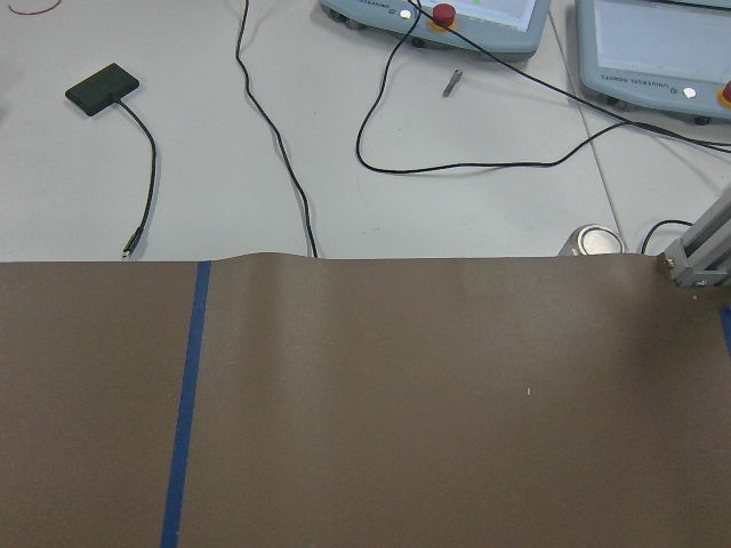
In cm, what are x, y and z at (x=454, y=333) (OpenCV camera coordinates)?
(6.6, 4.3, 39.4)

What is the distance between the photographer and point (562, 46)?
72.1 cm

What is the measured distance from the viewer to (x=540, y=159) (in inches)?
24.53

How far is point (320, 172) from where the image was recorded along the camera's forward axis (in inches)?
23.64

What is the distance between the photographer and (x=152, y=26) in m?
0.712

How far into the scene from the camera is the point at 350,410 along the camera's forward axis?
36.4 centimetres

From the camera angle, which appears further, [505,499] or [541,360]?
[541,360]

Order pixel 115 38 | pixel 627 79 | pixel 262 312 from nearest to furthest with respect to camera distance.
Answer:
pixel 262 312 < pixel 627 79 < pixel 115 38

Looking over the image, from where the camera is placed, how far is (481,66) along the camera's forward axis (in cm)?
69.4

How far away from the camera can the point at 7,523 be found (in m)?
0.322

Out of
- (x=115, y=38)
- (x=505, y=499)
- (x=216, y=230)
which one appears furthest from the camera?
(x=115, y=38)

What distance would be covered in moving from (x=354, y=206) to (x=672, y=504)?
0.390 meters

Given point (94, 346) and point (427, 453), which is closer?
point (427, 453)

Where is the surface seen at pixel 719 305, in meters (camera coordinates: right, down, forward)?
(0.274, 0.023, 0.410)

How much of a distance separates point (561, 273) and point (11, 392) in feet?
1.347

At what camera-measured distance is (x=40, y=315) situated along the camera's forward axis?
0.389 m

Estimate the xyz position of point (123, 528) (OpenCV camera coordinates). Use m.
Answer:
(-0.148, 0.154, 0.323)

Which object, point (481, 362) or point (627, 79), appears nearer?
point (481, 362)

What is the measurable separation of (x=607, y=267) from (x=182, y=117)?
0.497 m

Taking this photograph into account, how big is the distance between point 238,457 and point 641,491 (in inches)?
10.39

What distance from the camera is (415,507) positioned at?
336mm

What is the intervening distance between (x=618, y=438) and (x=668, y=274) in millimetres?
143

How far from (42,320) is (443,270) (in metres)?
0.303
